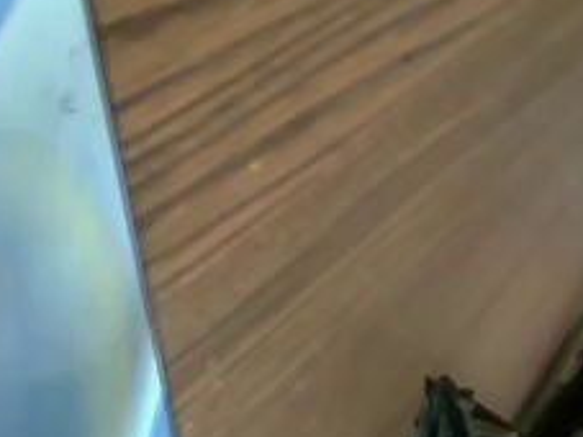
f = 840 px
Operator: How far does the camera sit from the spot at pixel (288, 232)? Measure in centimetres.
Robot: 16.0
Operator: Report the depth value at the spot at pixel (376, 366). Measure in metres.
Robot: 0.236
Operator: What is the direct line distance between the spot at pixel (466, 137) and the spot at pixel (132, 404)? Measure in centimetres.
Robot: 12.1
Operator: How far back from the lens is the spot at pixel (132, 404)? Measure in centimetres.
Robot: 12.1
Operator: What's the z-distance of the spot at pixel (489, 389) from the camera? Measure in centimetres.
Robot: 36.9
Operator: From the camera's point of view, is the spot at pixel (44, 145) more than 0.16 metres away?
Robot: No.
